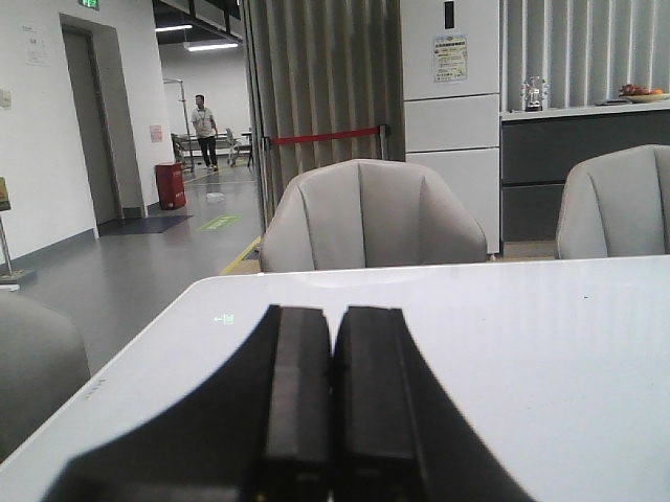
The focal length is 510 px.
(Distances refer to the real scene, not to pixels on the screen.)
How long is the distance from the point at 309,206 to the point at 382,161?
220 millimetres

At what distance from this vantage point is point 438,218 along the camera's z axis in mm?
1134

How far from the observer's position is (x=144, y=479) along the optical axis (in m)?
0.06

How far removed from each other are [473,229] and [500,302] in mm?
388

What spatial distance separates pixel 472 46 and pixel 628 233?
2.29m

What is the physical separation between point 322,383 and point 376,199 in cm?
112.3

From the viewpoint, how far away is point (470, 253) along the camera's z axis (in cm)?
108.6

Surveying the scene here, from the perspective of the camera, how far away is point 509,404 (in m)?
0.48

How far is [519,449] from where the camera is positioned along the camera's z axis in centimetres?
41.7

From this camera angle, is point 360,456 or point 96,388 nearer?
point 360,456

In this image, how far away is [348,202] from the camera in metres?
1.21

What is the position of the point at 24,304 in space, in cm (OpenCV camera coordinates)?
(-44.9, 11.1, 74.7)

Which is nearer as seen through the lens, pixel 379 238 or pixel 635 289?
pixel 635 289

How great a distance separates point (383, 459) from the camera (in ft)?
0.23

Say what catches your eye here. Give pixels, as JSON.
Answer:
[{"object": "person", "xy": [206, 130]}, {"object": "red bin", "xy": [170, 185]}]

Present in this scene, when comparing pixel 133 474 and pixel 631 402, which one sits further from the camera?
pixel 631 402

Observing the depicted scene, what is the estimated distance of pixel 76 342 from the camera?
2.530 ft

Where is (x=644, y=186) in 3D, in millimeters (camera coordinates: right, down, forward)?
(629, -84, 1057)
